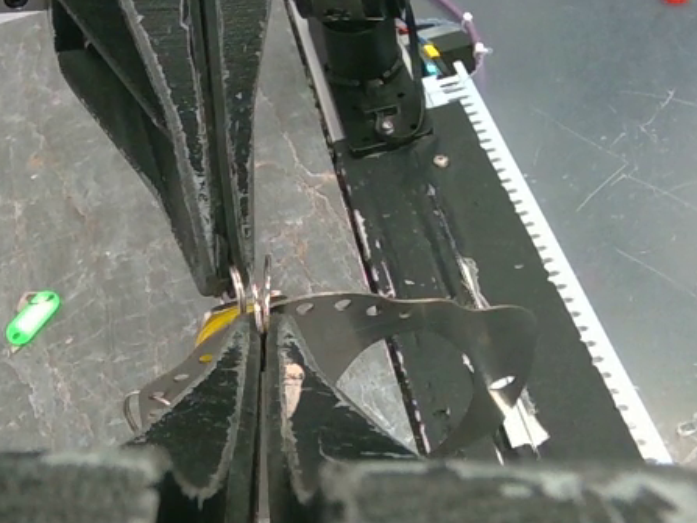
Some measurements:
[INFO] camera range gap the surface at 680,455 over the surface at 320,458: 31.6 cm.
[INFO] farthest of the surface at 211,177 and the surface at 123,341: The surface at 123,341.
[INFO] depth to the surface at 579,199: 50.0 cm.
